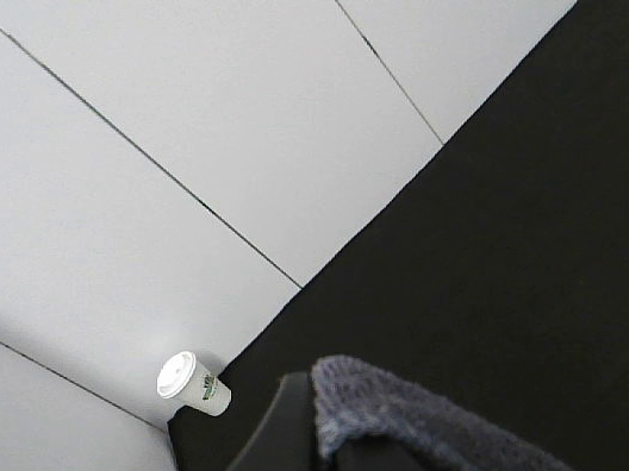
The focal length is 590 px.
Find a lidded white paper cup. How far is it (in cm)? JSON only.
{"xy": [187, 383], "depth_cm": 104.5}
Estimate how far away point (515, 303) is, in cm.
81.9
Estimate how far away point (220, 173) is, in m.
1.02
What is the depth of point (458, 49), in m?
1.09
